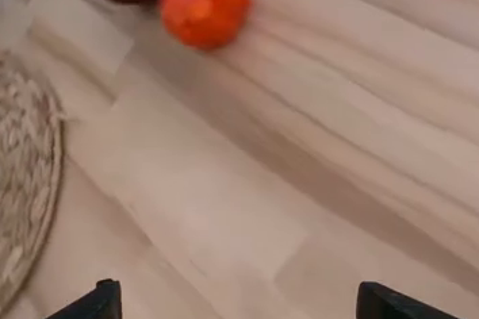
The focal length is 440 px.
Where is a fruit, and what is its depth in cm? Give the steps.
Pixel: (203, 2)
Edges: (161, 13), (246, 13)
Apparent span = 246 - 161 = 85 px
Real span ≈ 7.1 cm
Distance from the camera = focal length × real span / apparent span = 440 × 7.1 / 85 = 36.8 cm
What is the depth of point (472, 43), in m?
0.293
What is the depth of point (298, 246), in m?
0.323
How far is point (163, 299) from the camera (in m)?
0.371
